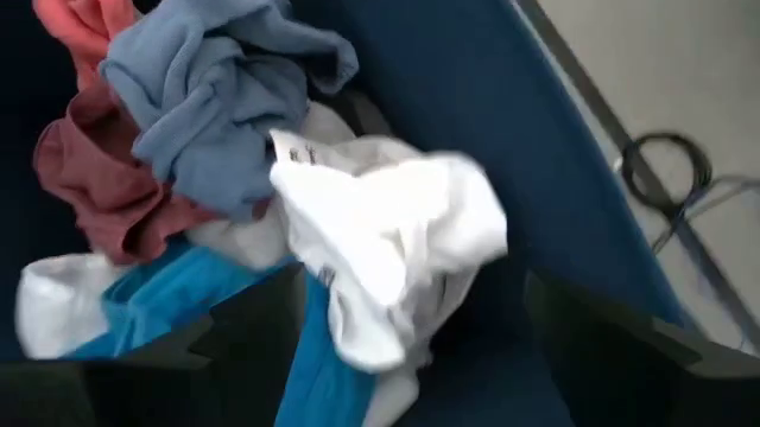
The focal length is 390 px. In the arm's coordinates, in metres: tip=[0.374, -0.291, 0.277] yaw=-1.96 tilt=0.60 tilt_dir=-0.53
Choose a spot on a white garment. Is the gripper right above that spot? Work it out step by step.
White garment: pixel (392, 239)
Where the gripper would land: (397, 289)
Gap right in the picture ≈ -0.001 m
Gap up in the picture ≈ 0.022 m
Picture right, in the arm's axes = (cos(yaw), sin(yaw)) = (cos(-1.96), sin(-1.96)) = (-0.379, -0.925)
Picture up, in the arm's axes = (-sin(yaw), cos(yaw)) = (0.925, -0.379)
Move = gap right × picture right + gap up × picture up = -0.001 × (-0.379, -0.925) + 0.022 × (0.925, -0.379) = (0.021, -0.007) m
Goal = tip + move = (0.374, -0.291) + (0.021, -0.007) = (0.395, -0.298) m
Length of the move = √(0.021² + (-0.007)²) = 0.022 m
Lined up (within 0.02 m)? 0.022 ≥ 0.02, so no
